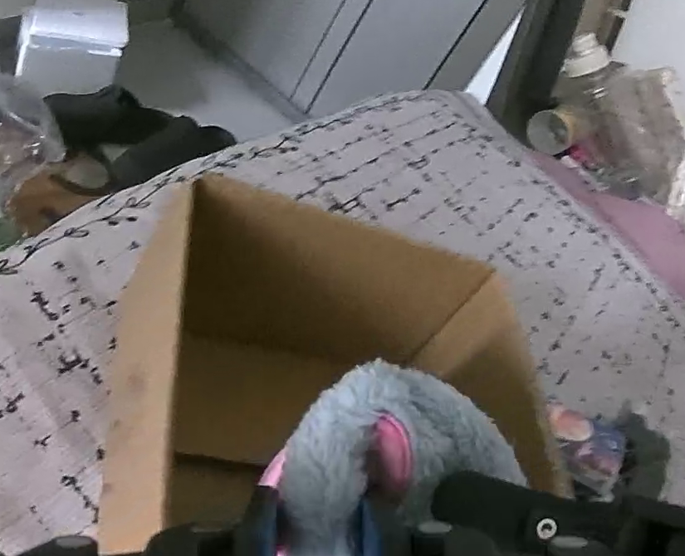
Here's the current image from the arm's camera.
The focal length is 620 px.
Q: How far from the camera would you say the cardboard box @ (330, 299) is?
A: 295 mm
Q: I'd like to know the distance between pixel (212, 19) and the grey plush toy @ (372, 431).
A: 1525 mm
Q: quick check: the grey plush toy @ (372, 431) or pixel (17, 96) closer to cam?
A: the grey plush toy @ (372, 431)
Q: For this image, determine the depth of pixel (375, 392).
A: 158 mm
